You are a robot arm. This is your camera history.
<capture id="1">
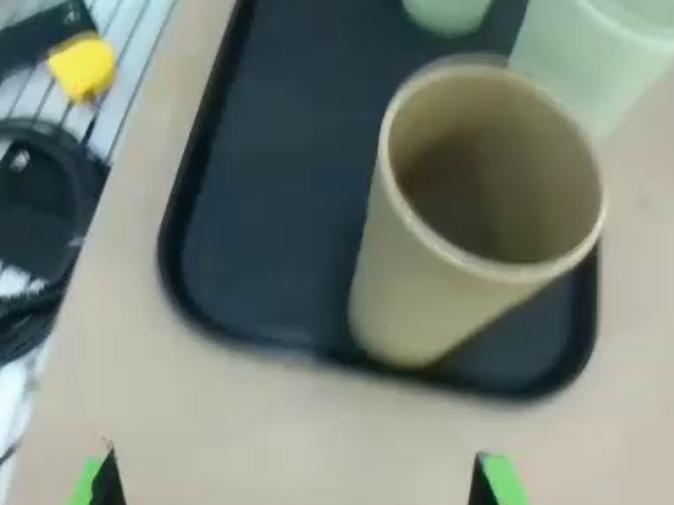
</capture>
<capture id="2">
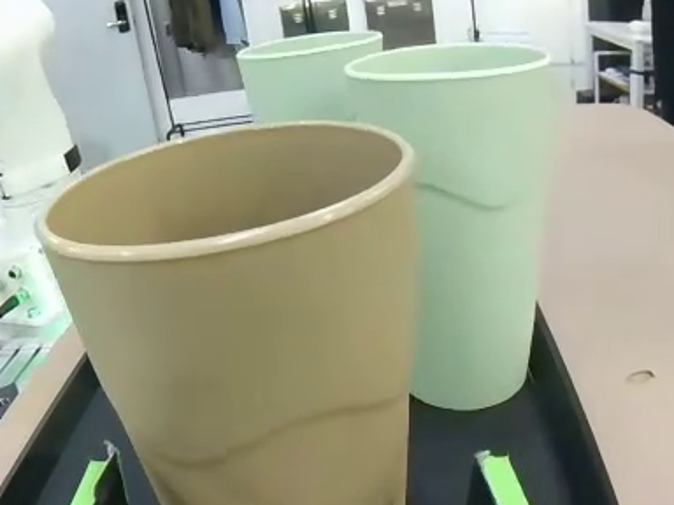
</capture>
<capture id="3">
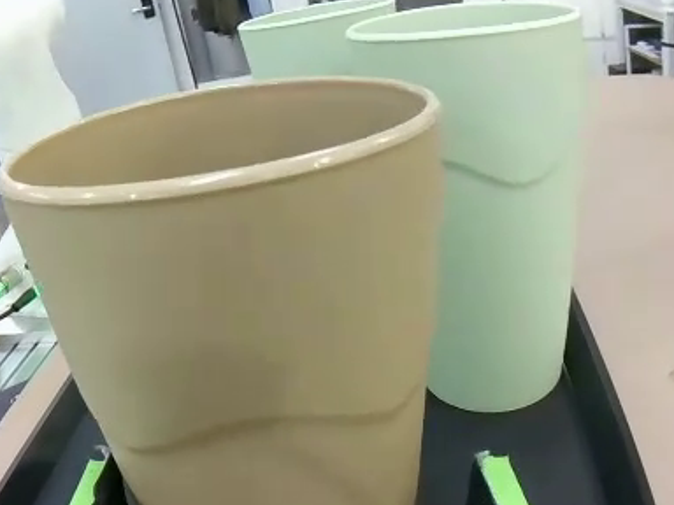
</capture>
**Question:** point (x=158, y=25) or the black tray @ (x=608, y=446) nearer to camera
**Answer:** the black tray @ (x=608, y=446)

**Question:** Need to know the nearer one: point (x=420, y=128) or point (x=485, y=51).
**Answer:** point (x=420, y=128)

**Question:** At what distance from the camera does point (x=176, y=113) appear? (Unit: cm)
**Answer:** 12.9 centimetres

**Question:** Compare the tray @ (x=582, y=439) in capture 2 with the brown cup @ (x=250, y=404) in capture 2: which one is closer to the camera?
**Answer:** the brown cup

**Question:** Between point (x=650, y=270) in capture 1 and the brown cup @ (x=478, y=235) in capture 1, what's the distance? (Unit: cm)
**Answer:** 16.7 centimetres

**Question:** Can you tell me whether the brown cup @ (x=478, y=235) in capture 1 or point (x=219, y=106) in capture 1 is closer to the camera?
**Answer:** the brown cup @ (x=478, y=235) in capture 1

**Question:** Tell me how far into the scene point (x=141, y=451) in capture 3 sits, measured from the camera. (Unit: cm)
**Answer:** 9.8 centimetres

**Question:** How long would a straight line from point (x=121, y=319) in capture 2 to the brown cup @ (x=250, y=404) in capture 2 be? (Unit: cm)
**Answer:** 2.9 centimetres

